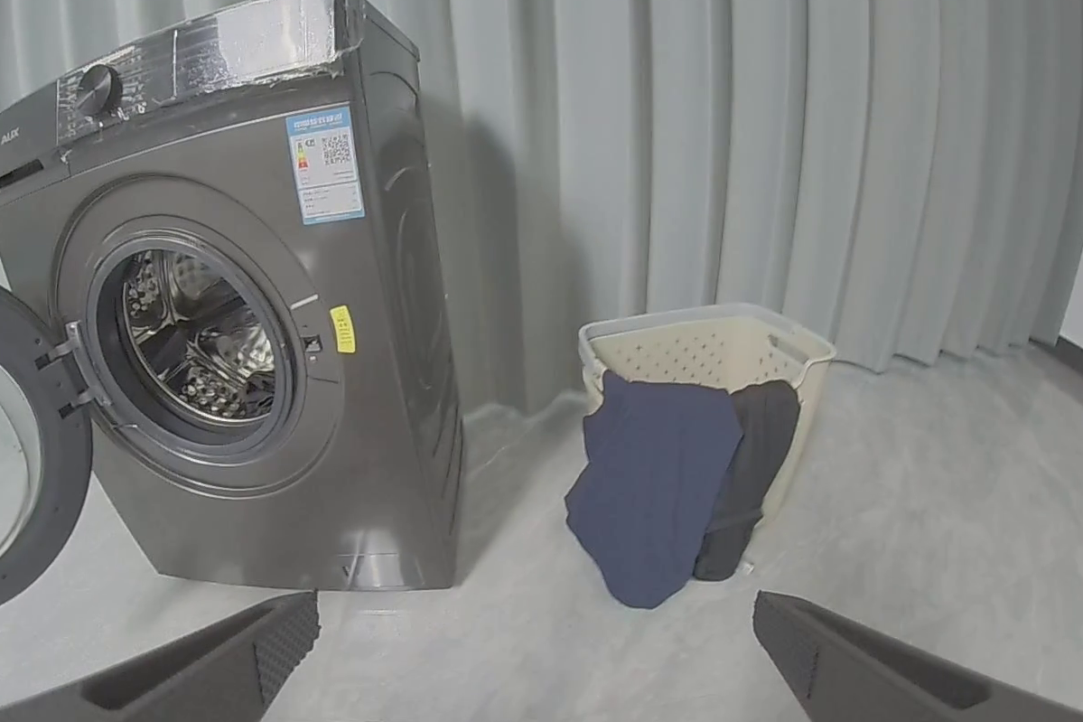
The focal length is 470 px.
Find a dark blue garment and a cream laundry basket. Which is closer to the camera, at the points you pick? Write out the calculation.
Dark blue garment: pixel (658, 442), depth ≈ 58.0 cm
Cream laundry basket: pixel (713, 345), depth ≈ 87.3 cm
Compare the depths: 58.0 < 87.3
Answer: dark blue garment
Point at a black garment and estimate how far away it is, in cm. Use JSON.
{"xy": [767, 407], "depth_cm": 61.2}
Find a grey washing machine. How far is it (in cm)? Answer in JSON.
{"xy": [212, 205], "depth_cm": 44.0}
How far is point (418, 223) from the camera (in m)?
0.666
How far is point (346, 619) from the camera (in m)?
0.681
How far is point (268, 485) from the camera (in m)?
0.605
